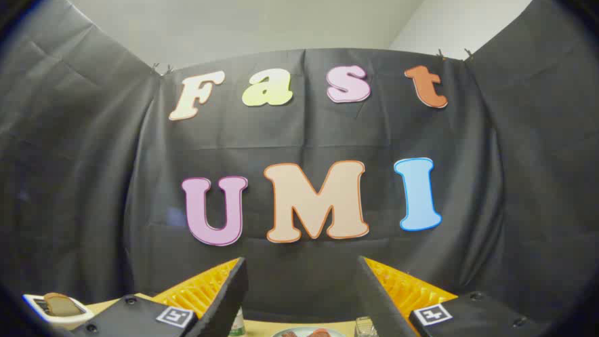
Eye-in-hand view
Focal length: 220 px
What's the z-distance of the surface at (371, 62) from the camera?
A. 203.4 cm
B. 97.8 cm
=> B
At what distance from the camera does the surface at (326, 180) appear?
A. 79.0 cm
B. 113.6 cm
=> A
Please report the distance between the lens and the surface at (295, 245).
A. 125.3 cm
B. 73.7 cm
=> B
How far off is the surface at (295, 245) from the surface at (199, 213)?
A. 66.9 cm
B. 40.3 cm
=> B
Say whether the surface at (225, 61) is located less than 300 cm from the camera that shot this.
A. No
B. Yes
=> B
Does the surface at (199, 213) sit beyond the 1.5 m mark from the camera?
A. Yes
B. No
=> B
